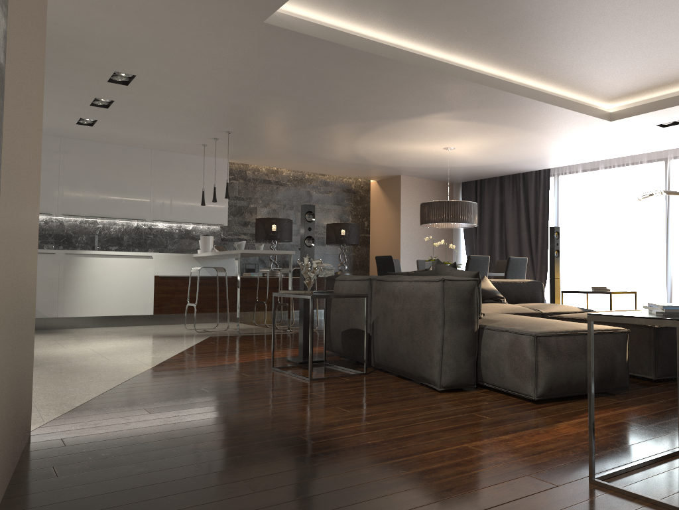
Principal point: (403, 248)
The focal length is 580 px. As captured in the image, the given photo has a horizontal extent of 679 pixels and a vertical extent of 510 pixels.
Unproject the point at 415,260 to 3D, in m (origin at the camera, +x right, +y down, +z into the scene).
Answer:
(0.21, 0.21, 10.49)

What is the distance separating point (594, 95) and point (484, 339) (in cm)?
393

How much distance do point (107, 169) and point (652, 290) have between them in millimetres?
8021

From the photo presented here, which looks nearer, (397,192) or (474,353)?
(474,353)

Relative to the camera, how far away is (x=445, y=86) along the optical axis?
219 inches

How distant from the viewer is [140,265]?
26.0ft

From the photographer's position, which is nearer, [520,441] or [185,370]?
[520,441]

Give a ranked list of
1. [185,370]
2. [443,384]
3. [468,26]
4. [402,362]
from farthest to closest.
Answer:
[468,26], [185,370], [402,362], [443,384]

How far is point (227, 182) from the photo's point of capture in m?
7.30

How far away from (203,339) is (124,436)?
3937 millimetres

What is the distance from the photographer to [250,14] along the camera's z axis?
13.3 feet

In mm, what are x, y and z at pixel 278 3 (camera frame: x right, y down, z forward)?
(-832, -1638, 3898)

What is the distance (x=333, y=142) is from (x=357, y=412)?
5.47 m

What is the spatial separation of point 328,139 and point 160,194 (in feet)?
8.94

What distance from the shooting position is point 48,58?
492 cm

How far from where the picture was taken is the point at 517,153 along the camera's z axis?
8.45 meters

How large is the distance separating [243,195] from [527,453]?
810cm

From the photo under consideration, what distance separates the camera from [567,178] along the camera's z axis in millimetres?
9841

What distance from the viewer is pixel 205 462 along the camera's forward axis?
2127 mm

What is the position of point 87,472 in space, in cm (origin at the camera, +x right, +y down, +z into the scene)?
(-109, 77, 201)

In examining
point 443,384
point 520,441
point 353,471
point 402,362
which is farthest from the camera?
point 402,362

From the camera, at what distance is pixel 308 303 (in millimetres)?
4710

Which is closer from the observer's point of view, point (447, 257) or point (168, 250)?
point (168, 250)
